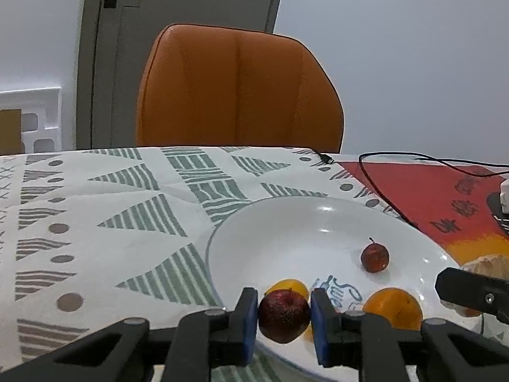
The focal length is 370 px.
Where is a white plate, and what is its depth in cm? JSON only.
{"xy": [313, 241], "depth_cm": 32.2}
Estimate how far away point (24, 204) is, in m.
0.284
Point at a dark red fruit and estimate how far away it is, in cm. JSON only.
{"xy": [283, 311], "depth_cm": 13.1}
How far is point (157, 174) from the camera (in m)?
0.384
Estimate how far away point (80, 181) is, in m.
0.340
